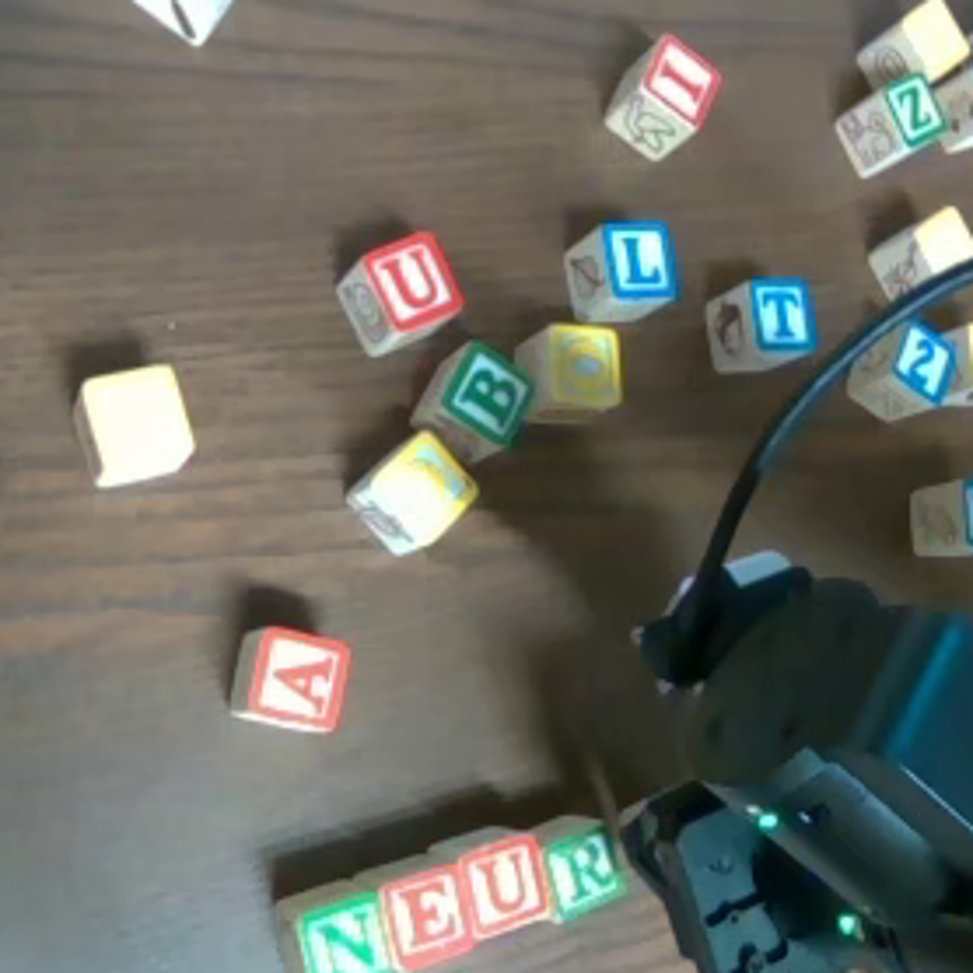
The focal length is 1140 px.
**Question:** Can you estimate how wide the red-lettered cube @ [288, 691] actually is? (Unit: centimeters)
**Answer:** Roughly 3.5 cm

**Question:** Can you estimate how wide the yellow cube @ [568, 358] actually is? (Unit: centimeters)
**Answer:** Roughly 3.5 cm

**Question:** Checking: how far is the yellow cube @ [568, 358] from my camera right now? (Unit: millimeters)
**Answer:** Roughly 422 mm

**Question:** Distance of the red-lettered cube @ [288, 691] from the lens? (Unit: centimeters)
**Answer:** Roughly 37.4 cm

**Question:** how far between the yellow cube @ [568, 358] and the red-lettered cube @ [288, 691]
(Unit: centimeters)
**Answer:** Roughly 16.3 cm

